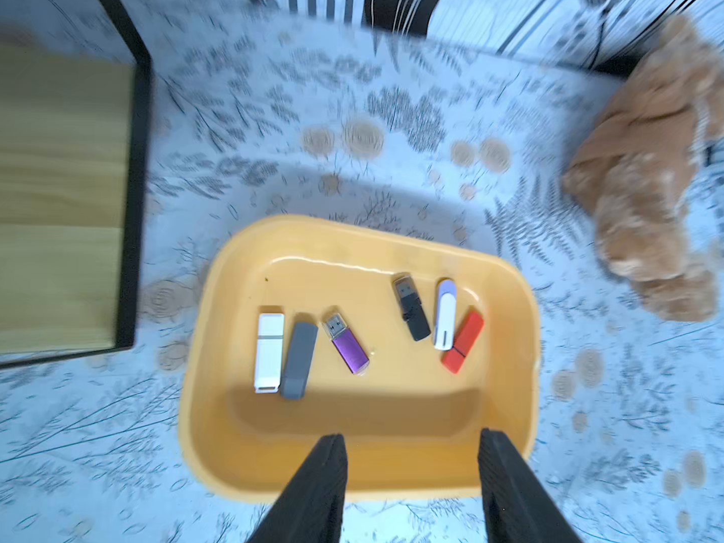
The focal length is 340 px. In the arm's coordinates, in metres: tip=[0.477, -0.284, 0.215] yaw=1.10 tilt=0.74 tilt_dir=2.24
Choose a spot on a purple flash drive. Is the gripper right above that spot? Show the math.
Purple flash drive: at (342, 337)
Where the gripper would land: (319, 367)
Error right in the picture ≈ 0.017 m
Error up in the picture ≈ 0.021 m
Picture right, in the arm's axes = (cos(yaw), sin(yaw)) = (cos(1.10), sin(1.10)) = (0.454, 0.891)
Picture up, in the arm's axes = (-sin(yaw), cos(yaw)) = (-0.891, 0.454)
Move = error right × picture right + error up × picture up = 0.017 × (0.454, 0.891) + 0.021 × (-0.891, 0.454) = (-0.011, 0.025) m
Target = tip + move = (0.477, -0.284) + (-0.011, 0.025) = (0.466, -0.259) m
Distance to move = √((-0.011)² + 0.025²) = 0.027 m
Lined up (within 0.02 m)? 0.027 ≥ 0.02, so no
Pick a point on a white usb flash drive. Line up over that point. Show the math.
White usb flash drive: at (272, 320)
Where the gripper would land: (319, 367)
Error right in the picture ≈ -0.037 m
Error up in the picture ≈ 0.034 m
Picture right, in the arm's axes = (cos(yaw), sin(yaw)) = (cos(1.10), sin(1.10)) = (0.454, 0.891)
Picture up, in the arm's axes = (-sin(yaw), cos(yaw)) = (-0.891, 0.454)
Move = error right × picture right + error up × picture up = -0.037 × (0.454, 0.891) + 0.034 × (-0.891, 0.454) = (-0.047, -0.018) m
Target = tip + move = (0.477, -0.284) + (-0.047, -0.018) = (0.430, -0.302) m
Distance to move = √((-0.047)² + (-0.018)²) = 0.050 m
Lined up to begin with (within 0.02 m)? 0.050 ≥ 0.02, so no
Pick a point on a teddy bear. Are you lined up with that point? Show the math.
Teddy bear: at (674, 106)
Where the gripper would land: (319, 367)
Error right in the picture ≈ 0.340 m
Error up in the picture ≈ 0.237 m
Picture right, in the arm's axes = (cos(yaw), sin(yaw)) = (cos(1.10), sin(1.10)) = (0.454, 0.891)
Picture up, in the arm's axes = (-sin(yaw), cos(yaw)) = (-0.891, 0.454)
Move = error right × picture right + error up × picture up = 0.340 × (0.454, 0.891) + 0.237 × (-0.891, 0.454) = (-0.057, 0.411) m
Target = tip + move = (0.477, -0.284) + (-0.057, 0.411) = (0.420, 0.127) m
Distance to move = √((-0.057)² + 0.411²) = 0.415 m
Lined up (within 0.02 m)? 0.415 ≥ 0.02, so no
